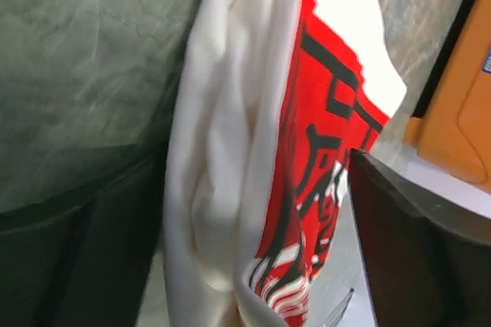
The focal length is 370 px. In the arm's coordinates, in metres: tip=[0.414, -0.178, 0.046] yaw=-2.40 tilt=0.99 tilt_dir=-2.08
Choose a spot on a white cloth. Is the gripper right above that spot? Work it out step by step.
White cloth: pixel (266, 13)
Going straight down, the gripper lands at: (201, 126)
Offset right in the image ≈ 0.010 m
Offset up in the image ≈ 0.055 m
Image right, in the arm's axes = (cos(yaw), sin(yaw)) = (cos(-2.40), sin(-2.40)) = (-0.737, -0.675)
Image up, in the arm's axes = (-sin(yaw), cos(yaw)) = (0.675, -0.737)
Move = offset right * image right + offset up * image up = 0.010 * (-0.737, -0.675) + 0.055 * (0.675, -0.737) = (0.030, -0.047) m
New position = tip + move = (0.414, -0.178) + (0.030, -0.047) = (0.444, -0.225) m
Length of the move = sqrt(0.030^2 + (-0.047)^2) = 0.056 m
Lined up (within 0.02 m)? 0.056 >= 0.02, so no
